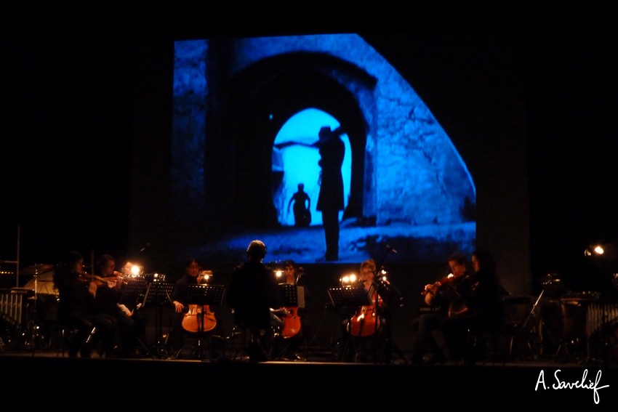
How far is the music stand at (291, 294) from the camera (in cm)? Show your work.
Opposite edges: (278, 296), (305, 296)
Physical span ≈ 31.6 cm
Span in pixels = 305 − 278 = 27 px
Focal length ≈ 750 px
Depth = focal length × physical span ÷ span in pixels = 750 × 31.6 ÷ 27 = 877.8 cm
